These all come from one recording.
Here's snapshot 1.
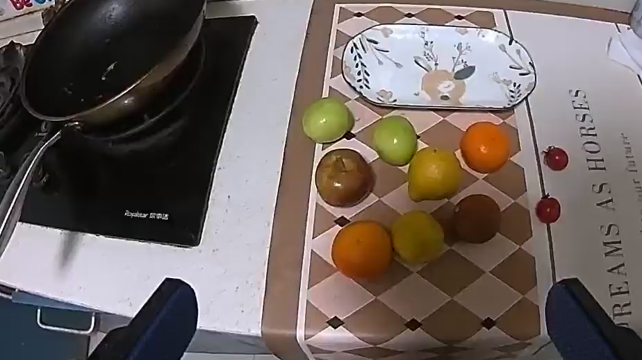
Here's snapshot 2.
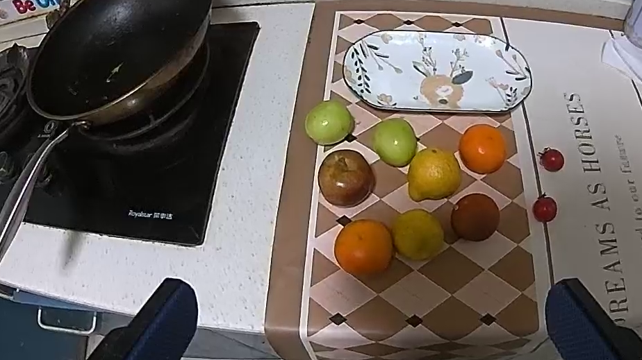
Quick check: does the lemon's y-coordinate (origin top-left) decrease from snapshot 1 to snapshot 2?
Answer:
yes
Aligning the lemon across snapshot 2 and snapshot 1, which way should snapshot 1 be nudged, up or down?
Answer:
up
